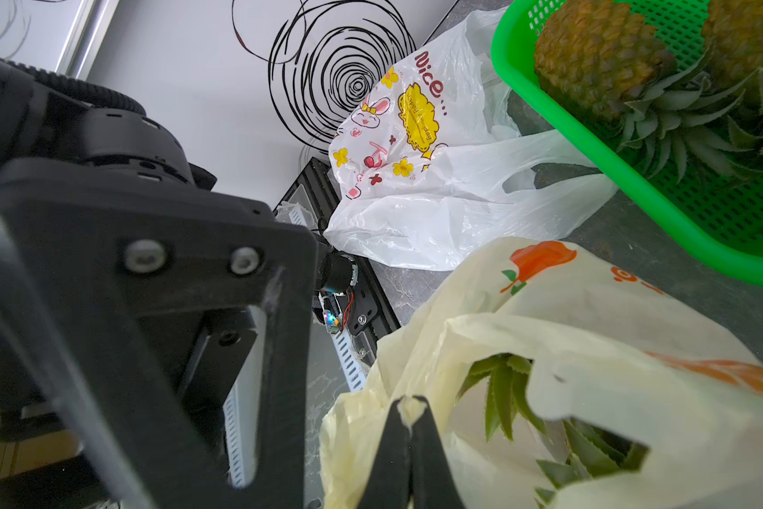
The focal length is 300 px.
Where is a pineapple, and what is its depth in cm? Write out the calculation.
Position in the image: (603, 61)
Opposite edges: (546, 22), (740, 167)
Size in the image = √((740 - 546)² + (167 - 22)²) = 242 px
Real size ≈ 22.1 cm
Distance from the camera = focal length · real size / size in the image = 300 · 22.1 / 242 = 27.4 cm
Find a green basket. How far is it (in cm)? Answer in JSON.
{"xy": [715, 217], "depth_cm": 27.6}
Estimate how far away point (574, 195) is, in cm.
30.9
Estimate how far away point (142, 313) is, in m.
0.072
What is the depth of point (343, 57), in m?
0.590
